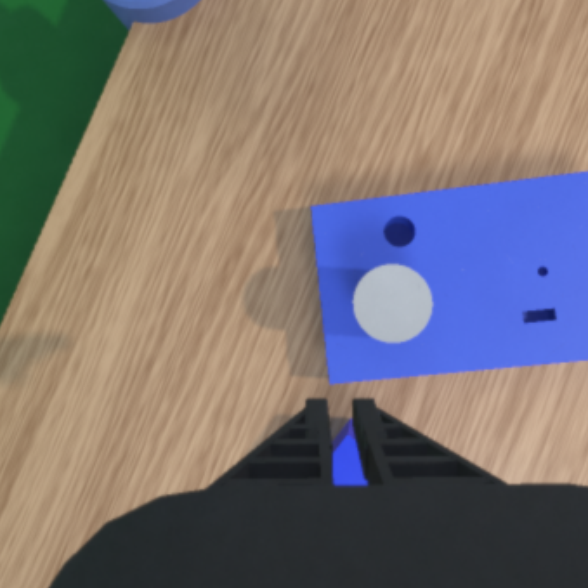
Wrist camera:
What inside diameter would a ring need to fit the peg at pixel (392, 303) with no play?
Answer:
4 centimeters
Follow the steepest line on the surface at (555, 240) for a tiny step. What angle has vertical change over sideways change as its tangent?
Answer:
0°
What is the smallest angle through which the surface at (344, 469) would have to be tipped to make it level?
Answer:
0°
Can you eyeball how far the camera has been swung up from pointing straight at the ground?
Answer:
9°
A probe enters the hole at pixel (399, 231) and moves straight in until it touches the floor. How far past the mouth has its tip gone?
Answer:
2 centimeters
